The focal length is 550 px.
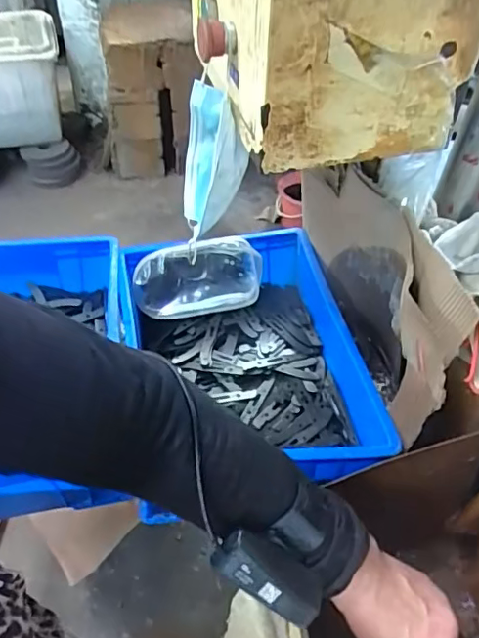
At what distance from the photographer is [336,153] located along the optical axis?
521 mm

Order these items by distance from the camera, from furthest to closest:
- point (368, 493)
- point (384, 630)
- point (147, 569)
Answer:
point (147, 569)
point (368, 493)
point (384, 630)

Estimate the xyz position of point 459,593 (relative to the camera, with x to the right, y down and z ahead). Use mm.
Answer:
(251, 312, 621)

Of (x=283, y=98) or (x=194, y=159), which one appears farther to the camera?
(x=194, y=159)

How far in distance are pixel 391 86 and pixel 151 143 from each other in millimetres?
1769

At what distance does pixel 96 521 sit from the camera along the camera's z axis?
113.5 centimetres

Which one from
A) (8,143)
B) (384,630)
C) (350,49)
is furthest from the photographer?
(8,143)

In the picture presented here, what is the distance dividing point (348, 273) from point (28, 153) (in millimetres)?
1809

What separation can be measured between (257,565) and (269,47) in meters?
0.380

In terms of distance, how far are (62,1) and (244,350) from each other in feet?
6.546

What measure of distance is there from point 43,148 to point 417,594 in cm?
213.3

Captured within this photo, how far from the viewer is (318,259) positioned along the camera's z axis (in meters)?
0.814

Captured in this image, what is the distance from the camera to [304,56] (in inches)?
17.48

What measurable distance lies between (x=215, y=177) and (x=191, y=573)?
39.55 inches

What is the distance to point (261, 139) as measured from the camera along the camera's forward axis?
492 millimetres

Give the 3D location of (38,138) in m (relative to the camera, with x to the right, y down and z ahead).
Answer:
(-0.764, -0.687, 2.100)

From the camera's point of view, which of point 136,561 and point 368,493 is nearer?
point 368,493

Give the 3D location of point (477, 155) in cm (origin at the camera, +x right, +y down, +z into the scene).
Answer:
(26.5, -18.1, 61.1)

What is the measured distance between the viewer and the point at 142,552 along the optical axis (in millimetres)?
1269

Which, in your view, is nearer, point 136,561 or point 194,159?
point 194,159

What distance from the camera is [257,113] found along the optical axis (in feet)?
1.603

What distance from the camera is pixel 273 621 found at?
51.1 centimetres

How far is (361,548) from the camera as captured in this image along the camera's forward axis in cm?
40.4
